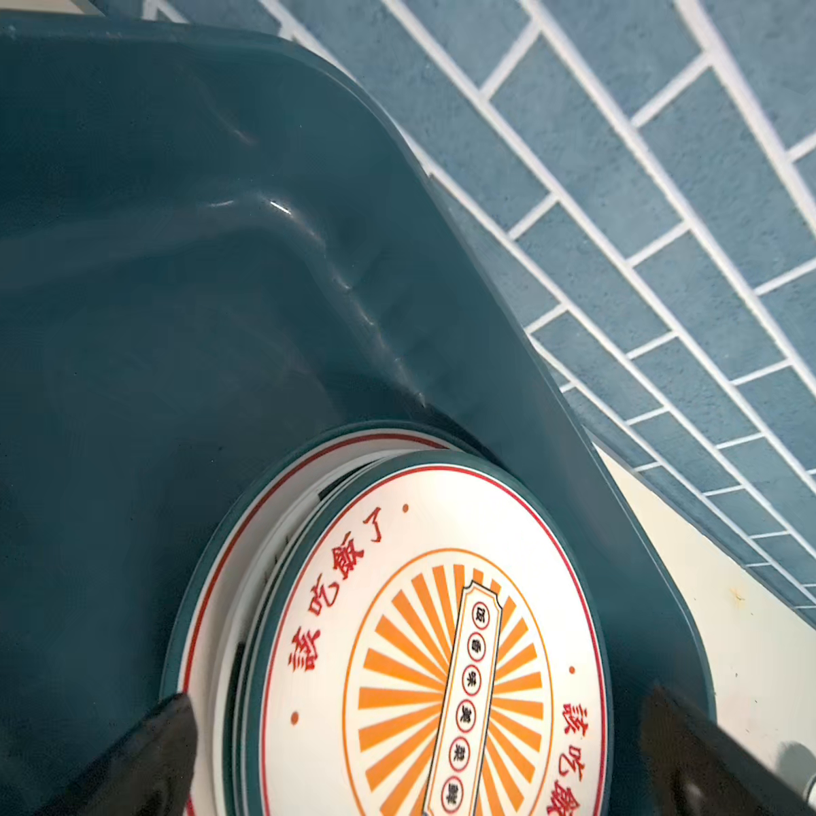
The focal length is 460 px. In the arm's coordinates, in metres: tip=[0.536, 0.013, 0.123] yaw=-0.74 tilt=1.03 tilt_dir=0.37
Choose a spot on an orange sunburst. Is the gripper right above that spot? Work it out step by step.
Orange sunburst: pixel (439, 636)
Spot straight below the gripper: (286, 696)
Error right in the picture ≈ 0.070 m
Error up in the picture ≈ 0.019 m
Picture right, in the arm's axes = (cos(yaw), sin(yaw)) = (cos(-0.74), sin(-0.74)) = (0.738, -0.674)
Picture up, in the arm's axes = (-sin(yaw), cos(yaw)) = (0.674, 0.738)
Move = error right × picture right + error up × picture up = 0.070 × (0.738, -0.674) + 0.019 × (0.674, 0.738) = (0.064, -0.033) m
Target = tip + move = (0.536, 0.013) + (0.064, -0.033) = (0.600, -0.020) m
Distance to move = √(0.064² + (-0.033)²) = 0.072 m
Lined up (within 0.02 m)? 0.072 ≥ 0.02, so no
